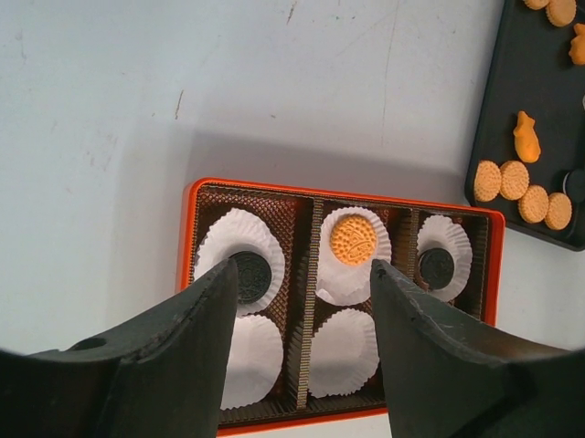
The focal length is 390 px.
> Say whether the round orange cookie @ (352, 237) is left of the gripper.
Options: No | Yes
No
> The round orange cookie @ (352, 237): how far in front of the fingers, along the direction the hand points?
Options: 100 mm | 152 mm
152 mm
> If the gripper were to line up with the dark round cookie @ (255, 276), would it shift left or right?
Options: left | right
left
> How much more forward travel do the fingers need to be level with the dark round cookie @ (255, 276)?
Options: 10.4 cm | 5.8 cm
10.4 cm
